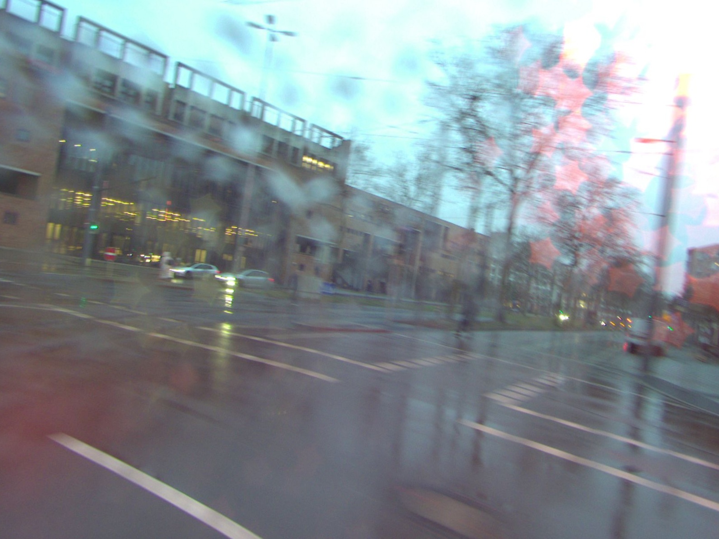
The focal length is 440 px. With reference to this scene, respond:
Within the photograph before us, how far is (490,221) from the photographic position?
27113 millimetres

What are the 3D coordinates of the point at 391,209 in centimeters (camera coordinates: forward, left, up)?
(4156, -299, 533)

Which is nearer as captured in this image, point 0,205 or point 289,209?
point 0,205

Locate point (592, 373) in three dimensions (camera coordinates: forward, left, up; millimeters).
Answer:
(13507, -7247, -3099)

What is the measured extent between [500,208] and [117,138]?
3369 centimetres

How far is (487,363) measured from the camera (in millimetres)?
11644

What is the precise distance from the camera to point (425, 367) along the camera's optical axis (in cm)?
929

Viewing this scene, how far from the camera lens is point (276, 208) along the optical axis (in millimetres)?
27024

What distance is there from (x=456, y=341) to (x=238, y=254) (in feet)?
44.8

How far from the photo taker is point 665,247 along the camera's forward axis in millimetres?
16419

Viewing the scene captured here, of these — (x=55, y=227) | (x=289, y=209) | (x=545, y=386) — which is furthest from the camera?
(x=289, y=209)

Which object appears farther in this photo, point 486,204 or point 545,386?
point 486,204

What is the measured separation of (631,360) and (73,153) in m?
44.3

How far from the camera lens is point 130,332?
8.80 meters

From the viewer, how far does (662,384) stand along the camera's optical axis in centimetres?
1319

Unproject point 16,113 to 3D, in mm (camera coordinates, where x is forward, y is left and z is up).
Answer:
(36651, 27513, 12020)

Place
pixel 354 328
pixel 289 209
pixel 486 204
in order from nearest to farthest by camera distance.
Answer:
pixel 354 328 → pixel 486 204 → pixel 289 209

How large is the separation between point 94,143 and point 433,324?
3579 centimetres

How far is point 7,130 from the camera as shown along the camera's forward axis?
3633 cm

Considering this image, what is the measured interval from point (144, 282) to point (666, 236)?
21870mm

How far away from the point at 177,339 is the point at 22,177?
40.7 meters

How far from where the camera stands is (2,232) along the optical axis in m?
36.5

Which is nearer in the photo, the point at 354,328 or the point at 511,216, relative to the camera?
the point at 354,328
